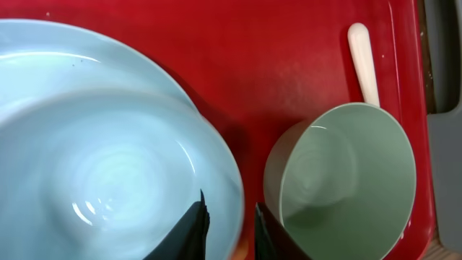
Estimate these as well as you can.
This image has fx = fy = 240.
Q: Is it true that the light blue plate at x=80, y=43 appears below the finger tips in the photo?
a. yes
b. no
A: b
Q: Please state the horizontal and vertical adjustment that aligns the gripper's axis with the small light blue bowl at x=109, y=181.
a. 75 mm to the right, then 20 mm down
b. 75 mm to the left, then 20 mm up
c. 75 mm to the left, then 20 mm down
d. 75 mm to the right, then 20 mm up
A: c
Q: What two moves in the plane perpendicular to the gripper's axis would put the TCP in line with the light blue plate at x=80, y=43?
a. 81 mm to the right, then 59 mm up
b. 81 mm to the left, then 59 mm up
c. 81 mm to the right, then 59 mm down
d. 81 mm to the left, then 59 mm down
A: b
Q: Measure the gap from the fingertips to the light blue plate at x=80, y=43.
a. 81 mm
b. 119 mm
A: b
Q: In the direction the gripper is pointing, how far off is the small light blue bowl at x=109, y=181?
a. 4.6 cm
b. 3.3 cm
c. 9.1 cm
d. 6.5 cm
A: a
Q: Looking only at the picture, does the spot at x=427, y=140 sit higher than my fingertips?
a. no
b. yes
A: b
